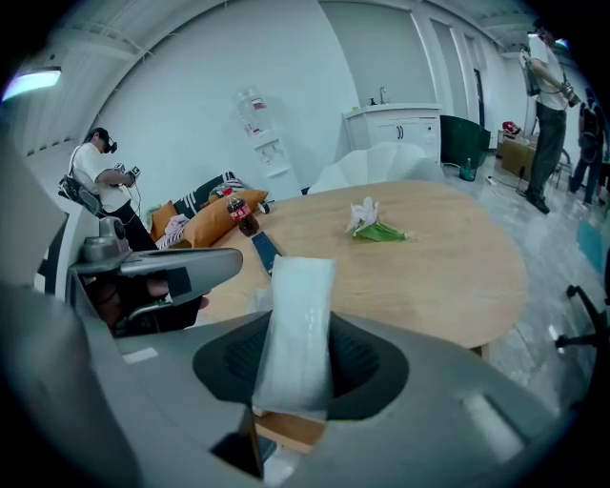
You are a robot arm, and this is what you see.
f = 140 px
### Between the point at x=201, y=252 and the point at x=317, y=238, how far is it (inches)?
About 10.0 inches

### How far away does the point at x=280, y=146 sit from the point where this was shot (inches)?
About 46.1 inches

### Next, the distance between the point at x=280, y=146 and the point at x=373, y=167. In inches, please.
About 32.3 inches

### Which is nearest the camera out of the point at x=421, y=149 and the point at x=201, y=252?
The point at x=201, y=252

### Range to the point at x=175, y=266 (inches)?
About 3.0 inches

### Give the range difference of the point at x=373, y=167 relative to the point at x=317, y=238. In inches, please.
About 24.3 inches

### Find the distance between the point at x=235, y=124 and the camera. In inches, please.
About 47.9 inches

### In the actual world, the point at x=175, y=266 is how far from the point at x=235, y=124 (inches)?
About 71.3 inches

